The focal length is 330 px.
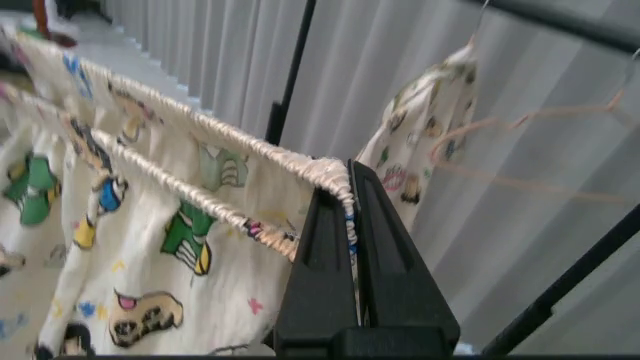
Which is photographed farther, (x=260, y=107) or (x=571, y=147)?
(x=260, y=107)

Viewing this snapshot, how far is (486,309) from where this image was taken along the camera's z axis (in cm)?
111.7

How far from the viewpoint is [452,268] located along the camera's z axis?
1.199 meters

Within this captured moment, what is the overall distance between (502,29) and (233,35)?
1.412 m

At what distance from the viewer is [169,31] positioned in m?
2.425

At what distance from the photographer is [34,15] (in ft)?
8.122

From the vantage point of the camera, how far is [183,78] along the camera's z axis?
7.933 feet

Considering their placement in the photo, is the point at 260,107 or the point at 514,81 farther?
the point at 260,107

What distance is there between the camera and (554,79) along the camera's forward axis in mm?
875

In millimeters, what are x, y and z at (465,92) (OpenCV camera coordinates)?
(273, -156, 592)

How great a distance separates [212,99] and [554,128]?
75.69 inches

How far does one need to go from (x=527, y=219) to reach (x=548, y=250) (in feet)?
0.342

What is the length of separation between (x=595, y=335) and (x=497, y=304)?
25.5cm

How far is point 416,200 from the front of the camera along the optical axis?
2.213ft

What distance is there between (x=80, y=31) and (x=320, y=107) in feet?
8.292

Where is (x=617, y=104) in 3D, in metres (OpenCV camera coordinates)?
(0.748, -0.182, 0.797)

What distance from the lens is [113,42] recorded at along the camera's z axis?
2.781 meters

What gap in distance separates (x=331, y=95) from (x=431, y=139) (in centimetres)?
91.7

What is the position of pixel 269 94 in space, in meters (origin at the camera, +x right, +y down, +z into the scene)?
(-0.243, -0.436, 1.699)

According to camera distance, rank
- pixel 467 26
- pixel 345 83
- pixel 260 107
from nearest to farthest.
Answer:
pixel 467 26 → pixel 345 83 → pixel 260 107

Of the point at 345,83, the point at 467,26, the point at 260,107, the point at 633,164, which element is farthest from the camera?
the point at 260,107

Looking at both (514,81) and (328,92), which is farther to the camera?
(328,92)

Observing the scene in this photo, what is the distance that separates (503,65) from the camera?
959 mm
